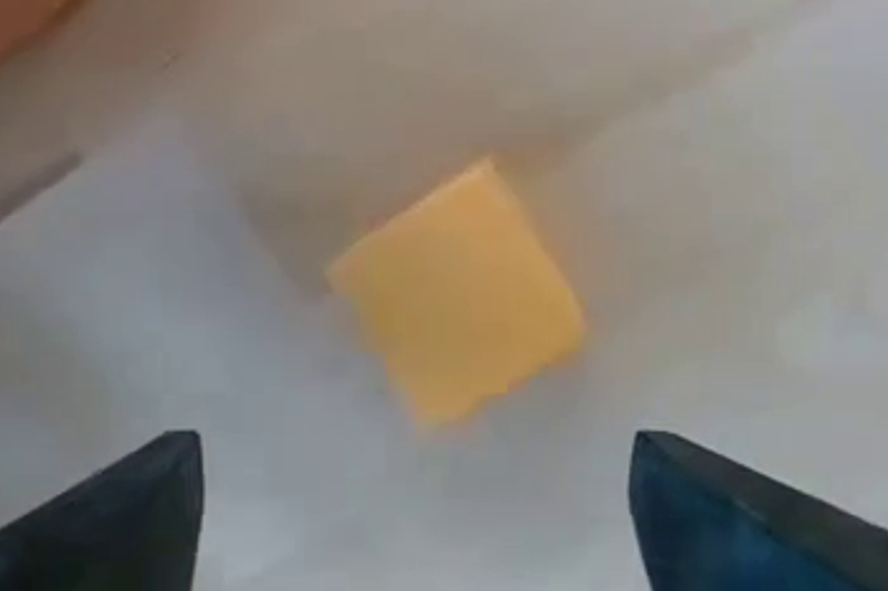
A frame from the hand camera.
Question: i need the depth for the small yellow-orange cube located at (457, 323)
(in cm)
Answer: 12.7

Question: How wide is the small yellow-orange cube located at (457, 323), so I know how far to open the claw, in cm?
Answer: 3.0

